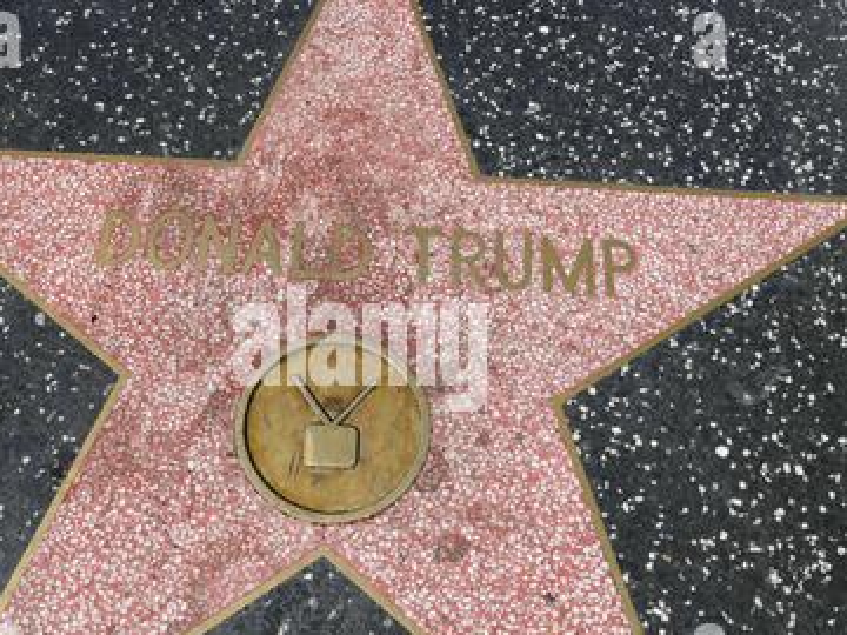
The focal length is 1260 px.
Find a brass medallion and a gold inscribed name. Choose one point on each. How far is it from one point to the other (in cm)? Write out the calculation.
Brass medallion: pixel (332, 431), depth ≈ 93.9 cm
Gold inscribed name: pixel (358, 255), depth ≈ 100.3 cm
Offset in the image plane ≈ 13.9 cm
Depth offset = 100.3 − 93.9 = 6.4 cm
Distance = √(offset in the image plane² + depth offset²) = √(13.9² + 6.4²) = 15.3 cm
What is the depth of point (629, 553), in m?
0.93
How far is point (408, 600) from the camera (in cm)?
91.0
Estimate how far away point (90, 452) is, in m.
0.94
